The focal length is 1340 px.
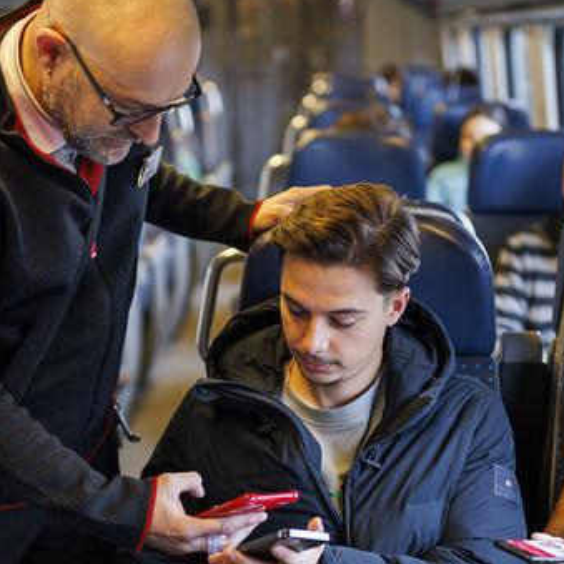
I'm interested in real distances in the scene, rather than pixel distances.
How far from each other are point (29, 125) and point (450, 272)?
1.07 metres

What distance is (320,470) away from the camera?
2.36 m

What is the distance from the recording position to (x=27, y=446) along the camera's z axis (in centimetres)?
208

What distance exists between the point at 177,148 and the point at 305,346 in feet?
21.9

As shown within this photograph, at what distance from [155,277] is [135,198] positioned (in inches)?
193

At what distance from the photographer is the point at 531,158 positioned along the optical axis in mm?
5966

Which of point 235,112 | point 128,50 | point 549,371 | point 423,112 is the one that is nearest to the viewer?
point 128,50

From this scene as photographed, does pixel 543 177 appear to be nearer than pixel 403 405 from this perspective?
No

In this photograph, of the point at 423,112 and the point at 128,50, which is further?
the point at 423,112

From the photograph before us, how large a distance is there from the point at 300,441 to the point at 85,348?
0.41m

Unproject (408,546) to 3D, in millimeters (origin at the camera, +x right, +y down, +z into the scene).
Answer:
(224, 470, 2355)

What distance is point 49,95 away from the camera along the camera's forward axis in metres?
2.09

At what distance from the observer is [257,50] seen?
20299mm

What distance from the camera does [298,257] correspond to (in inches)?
93.5

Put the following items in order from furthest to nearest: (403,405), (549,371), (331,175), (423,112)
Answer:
(423,112) > (331,175) > (549,371) > (403,405)

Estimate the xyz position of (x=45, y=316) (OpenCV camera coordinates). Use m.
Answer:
(-0.38, 0.06, 2.22)

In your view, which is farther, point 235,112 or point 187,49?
point 235,112

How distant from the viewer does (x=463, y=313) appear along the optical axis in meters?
2.88

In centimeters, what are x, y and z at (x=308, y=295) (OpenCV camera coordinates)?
(5, 2, 235)

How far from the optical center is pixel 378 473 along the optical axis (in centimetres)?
236

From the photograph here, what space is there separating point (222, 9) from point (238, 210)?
57.6 ft

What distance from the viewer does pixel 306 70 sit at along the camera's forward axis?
20470 millimetres

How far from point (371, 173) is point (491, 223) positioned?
756mm
